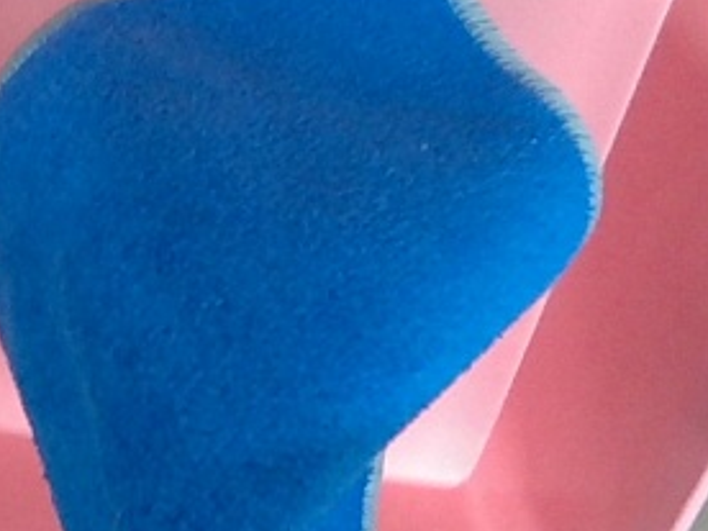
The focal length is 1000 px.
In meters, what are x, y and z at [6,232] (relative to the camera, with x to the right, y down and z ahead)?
(-0.063, -0.006, 0.173)

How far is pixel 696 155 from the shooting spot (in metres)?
0.307

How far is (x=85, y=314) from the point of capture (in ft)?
0.486

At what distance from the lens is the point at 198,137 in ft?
0.588

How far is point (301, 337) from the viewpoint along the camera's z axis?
0.145 meters

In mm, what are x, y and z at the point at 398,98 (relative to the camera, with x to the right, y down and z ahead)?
(9, -37, 220)

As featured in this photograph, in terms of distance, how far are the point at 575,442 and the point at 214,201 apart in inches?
8.93

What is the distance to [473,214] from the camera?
19.4 cm

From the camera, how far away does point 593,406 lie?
1.129 ft

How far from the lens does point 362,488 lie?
0.175m

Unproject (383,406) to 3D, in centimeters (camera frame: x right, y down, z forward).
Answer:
(0.4, 2.2, 16.2)

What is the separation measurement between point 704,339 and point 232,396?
202mm

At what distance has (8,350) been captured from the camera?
0.688ft

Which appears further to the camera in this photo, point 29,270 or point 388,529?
point 388,529

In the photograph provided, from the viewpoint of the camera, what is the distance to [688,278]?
1.013ft

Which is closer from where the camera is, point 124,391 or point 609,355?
point 124,391

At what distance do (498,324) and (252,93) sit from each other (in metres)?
0.067

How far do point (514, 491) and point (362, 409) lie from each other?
244 millimetres

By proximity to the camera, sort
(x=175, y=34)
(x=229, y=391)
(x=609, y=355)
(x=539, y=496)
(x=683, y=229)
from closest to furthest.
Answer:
(x=229, y=391) → (x=175, y=34) → (x=683, y=229) → (x=609, y=355) → (x=539, y=496)

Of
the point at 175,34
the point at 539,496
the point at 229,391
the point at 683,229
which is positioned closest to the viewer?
the point at 229,391

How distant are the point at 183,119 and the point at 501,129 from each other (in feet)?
0.247

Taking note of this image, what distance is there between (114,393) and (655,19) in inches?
9.36
